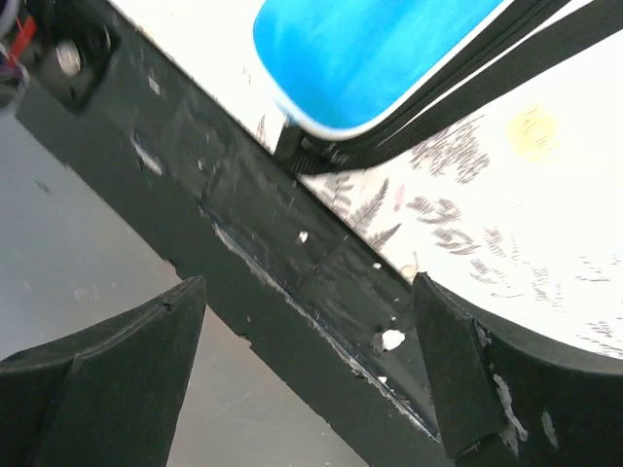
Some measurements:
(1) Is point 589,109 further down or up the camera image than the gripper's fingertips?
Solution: Point 589,109 is further up in the camera image.
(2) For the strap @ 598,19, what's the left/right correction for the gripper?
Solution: In the left-right direction, the strap @ 598,19 is displaced from the claw by 13.9 cm to the right.
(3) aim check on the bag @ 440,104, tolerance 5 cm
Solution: No.
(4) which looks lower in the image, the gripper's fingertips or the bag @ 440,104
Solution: In the image, the gripper's fingertips appear lower than the bag @ 440,104.
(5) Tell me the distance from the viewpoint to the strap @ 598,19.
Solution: The z-distance from the camera to the strap @ 598,19 is 18.3 cm.
